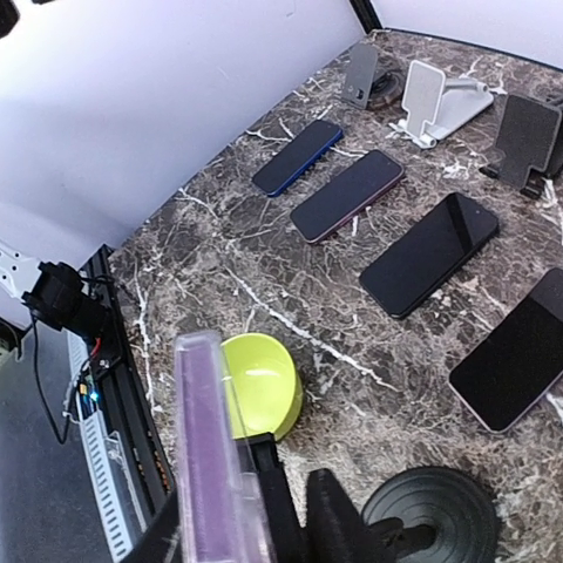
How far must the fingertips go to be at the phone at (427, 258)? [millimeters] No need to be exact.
~328 mm
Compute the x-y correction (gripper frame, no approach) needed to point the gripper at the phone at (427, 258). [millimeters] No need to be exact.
164 mm to the right; 49 mm down
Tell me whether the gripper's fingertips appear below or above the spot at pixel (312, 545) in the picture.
above
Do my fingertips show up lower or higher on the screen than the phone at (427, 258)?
lower
